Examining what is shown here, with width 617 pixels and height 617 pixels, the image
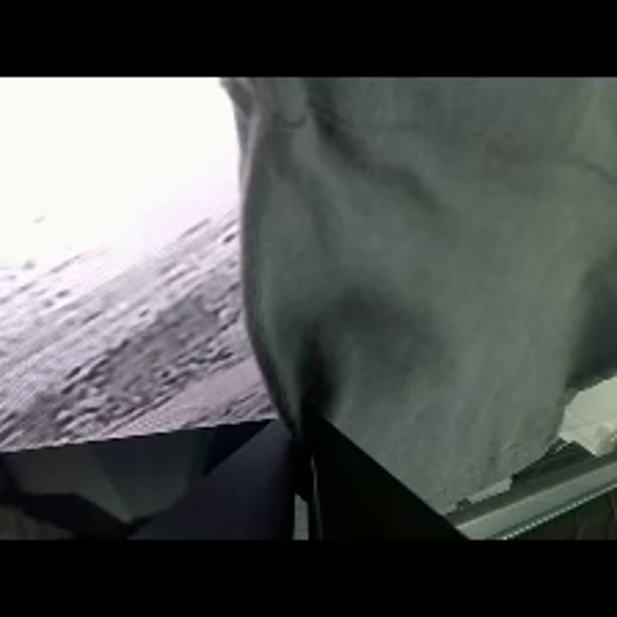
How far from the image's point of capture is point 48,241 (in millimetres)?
109

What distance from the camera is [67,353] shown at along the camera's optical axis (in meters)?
0.124

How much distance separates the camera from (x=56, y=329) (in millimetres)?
119

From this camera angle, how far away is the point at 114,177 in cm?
11.0

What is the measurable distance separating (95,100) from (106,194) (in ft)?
0.052

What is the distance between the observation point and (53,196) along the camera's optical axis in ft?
0.345

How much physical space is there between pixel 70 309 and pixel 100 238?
0.048ft

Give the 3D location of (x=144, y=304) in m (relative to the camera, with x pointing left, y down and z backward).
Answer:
(0.028, -0.003, -0.128)

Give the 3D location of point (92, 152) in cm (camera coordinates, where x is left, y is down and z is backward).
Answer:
(3.1, -2.7, -10.5)

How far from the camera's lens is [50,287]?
0.114 metres

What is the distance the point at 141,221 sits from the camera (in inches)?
4.62

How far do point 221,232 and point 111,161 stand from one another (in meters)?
0.029

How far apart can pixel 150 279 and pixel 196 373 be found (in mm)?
30

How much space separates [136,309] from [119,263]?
0.012 meters

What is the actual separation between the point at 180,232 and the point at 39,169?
30 millimetres

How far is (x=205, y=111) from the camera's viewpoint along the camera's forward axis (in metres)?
0.113

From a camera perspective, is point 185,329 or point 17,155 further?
point 185,329

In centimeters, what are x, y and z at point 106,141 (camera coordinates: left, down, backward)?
(2.9, -2.9, -10.5)

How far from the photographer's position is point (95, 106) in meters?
0.101
